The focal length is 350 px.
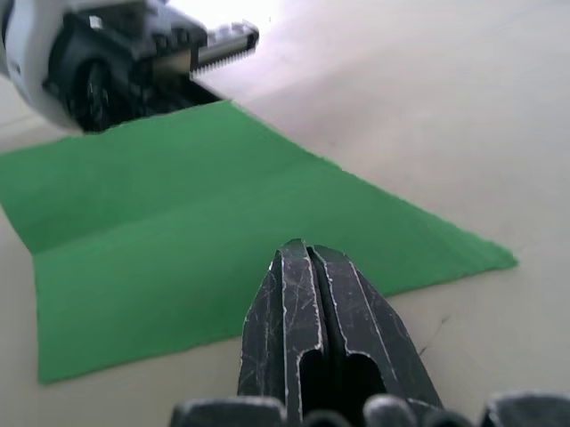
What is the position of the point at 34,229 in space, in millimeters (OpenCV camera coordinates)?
(-87, 7, 120)

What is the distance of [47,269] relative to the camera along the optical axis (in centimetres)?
11.7

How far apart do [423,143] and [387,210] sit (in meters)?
0.044

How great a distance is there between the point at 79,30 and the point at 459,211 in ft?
0.485

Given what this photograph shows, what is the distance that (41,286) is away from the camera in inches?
4.55

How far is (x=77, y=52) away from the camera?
0.128 meters

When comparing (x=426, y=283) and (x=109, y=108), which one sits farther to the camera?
(x=109, y=108)

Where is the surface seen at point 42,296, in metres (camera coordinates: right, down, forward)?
(-0.079, 0.028, 0.112)

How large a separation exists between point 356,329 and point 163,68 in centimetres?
11.9

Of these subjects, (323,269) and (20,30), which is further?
(20,30)

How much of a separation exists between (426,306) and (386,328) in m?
0.038

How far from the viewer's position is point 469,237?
10.7 cm

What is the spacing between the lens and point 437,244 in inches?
4.17

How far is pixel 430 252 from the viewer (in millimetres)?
104

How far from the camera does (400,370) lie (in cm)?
5.6

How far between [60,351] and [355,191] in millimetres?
104

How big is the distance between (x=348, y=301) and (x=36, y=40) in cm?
14.8

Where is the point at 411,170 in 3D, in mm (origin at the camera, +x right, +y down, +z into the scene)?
(48, -15, 132)

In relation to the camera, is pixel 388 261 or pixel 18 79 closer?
pixel 388 261

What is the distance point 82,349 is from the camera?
9.7cm

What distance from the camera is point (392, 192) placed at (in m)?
0.123
